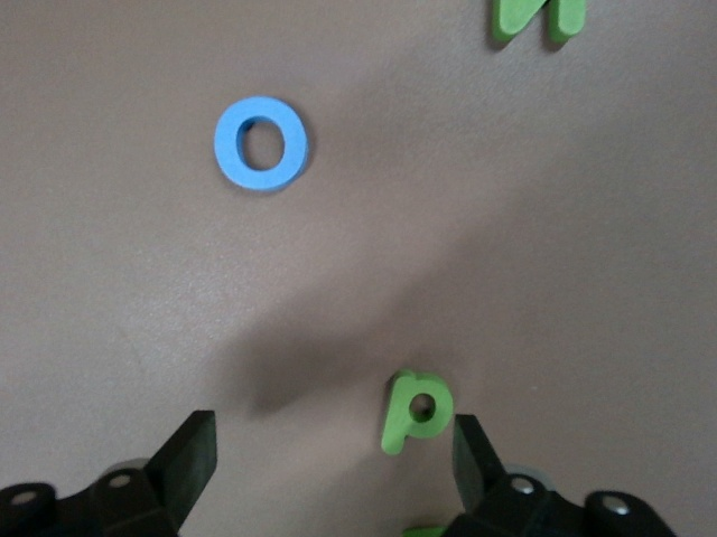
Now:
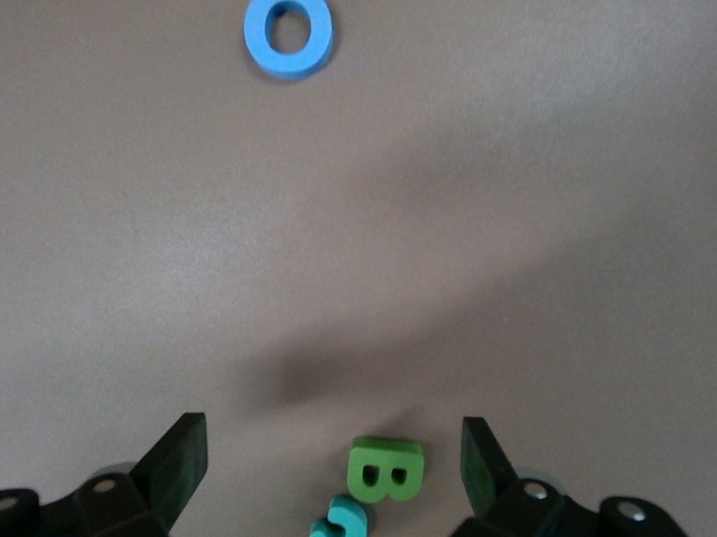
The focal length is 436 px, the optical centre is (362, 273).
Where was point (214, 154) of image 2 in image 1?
[205, 278]
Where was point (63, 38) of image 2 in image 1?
[30, 188]
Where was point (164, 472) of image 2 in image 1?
on the gripper
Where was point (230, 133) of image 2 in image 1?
[217, 254]
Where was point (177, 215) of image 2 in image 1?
[178, 343]
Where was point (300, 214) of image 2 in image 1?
[303, 322]
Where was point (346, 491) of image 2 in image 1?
out of view
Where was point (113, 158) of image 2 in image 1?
[102, 298]
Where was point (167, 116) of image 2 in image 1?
[150, 248]
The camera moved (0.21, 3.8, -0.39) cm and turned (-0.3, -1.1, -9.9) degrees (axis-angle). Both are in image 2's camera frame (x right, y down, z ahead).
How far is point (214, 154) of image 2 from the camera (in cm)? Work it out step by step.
Match in image 1: (205, 278)
Lens distortion: small
With the camera's turn undone = (205, 278) rotated by (0.3, 1.1, 9.9) degrees = (216, 250)
Parallax in y = 250 − 154 = 96 px
Pixels from centre = 250 − 273 = -23 px
Depth = (focal length × move down − pixels from centre × move ahead) / parallax = (436 × 3.8 − (-23) × (-0.39)) / 96 = (1656.8 − 8.97) / 96 = 1647.83 / 96 = 17.2 cm
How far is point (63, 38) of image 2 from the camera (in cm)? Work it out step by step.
Match in image 1: (30, 188)
Lens distortion: small
With the camera's turn undone = (30, 188) rotated by (0.3, 1.1, 9.9) degrees = (62, 132)
Parallax in y = 132 − 38 = 94 px
Pixels from centre = 132 − 273 = -141 px
Depth = (focal length × move down − pixels from centre × move ahead) / parallax = (436 × 3.8 − (-141) × (-0.39)) / 94 = (1656.8 − 54.99) / 94 = 1601.81 / 94 = 17.0 cm
